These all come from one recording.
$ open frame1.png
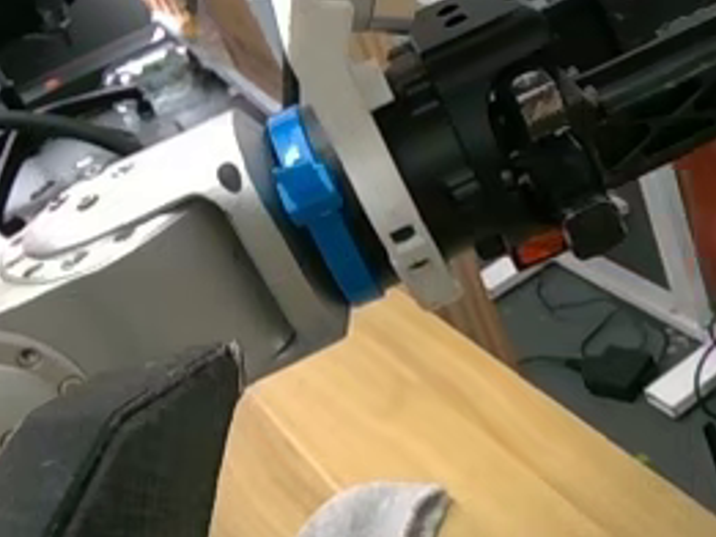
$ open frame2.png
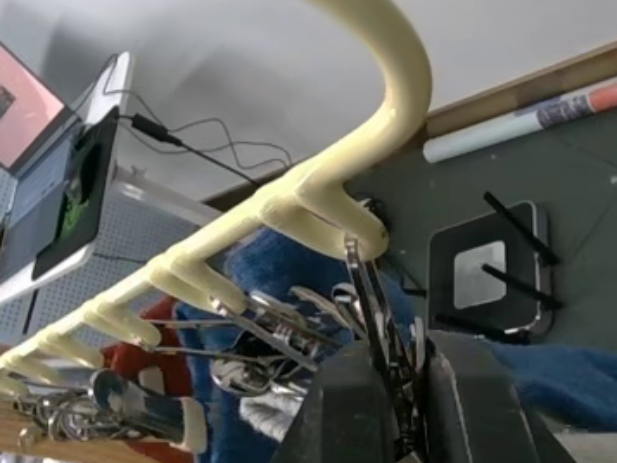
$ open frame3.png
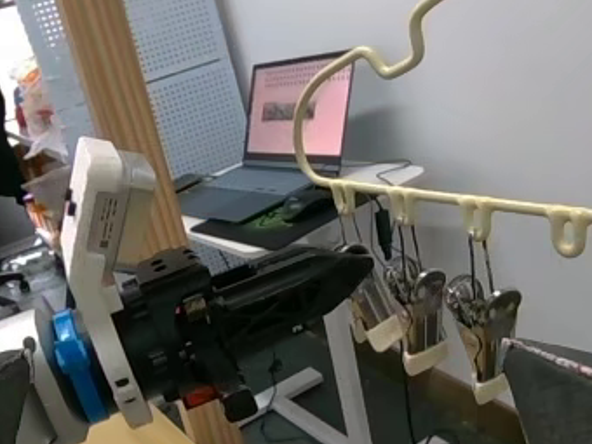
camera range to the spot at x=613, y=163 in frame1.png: 24.1 cm
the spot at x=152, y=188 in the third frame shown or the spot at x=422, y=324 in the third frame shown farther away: the spot at x=422, y=324 in the third frame shown
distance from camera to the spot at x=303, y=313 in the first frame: 25.7 cm
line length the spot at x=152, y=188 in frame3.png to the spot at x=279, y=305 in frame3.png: 7.7 cm
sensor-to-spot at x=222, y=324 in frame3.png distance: 27.9 cm
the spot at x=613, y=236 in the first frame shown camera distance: 25.0 cm
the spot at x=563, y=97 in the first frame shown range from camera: 23.4 cm
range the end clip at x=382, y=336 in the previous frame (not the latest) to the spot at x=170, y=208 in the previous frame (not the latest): 116.2 cm
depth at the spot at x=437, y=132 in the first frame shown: 24.1 cm
